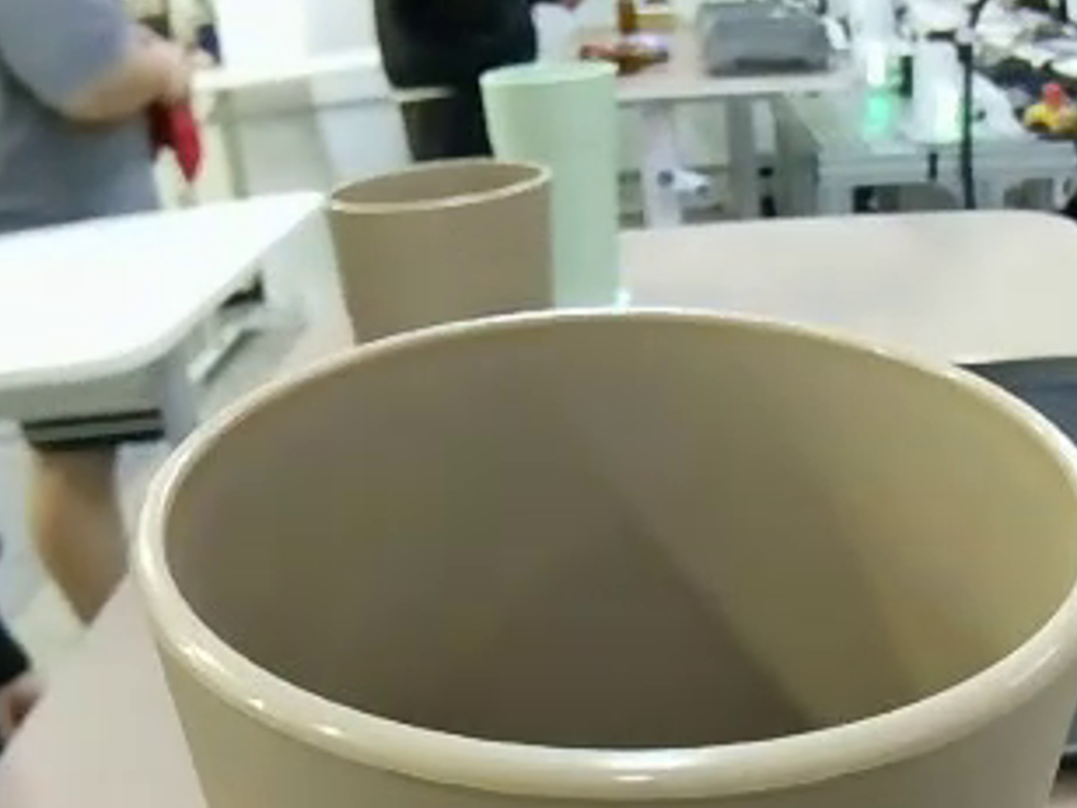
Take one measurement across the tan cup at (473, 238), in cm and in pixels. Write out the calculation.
True size ≈ 7.8 cm
Opposite edges: (338, 263), (551, 225)
Size in pixels = √((551 - 338)² + (263 - 225)²) = 216 px
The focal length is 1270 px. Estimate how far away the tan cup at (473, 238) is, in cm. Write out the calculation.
Distance = focal length × true size / size in pixels = 1270 × 7.8 / 216 = 45.9 cm
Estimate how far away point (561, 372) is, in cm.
13.2
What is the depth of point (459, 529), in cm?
13.5
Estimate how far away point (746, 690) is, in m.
0.15
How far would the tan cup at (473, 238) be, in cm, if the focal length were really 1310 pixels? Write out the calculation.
Distance = focal length × true size / size in pixels = 1310 × 7.8 / 216 = 47.3 cm
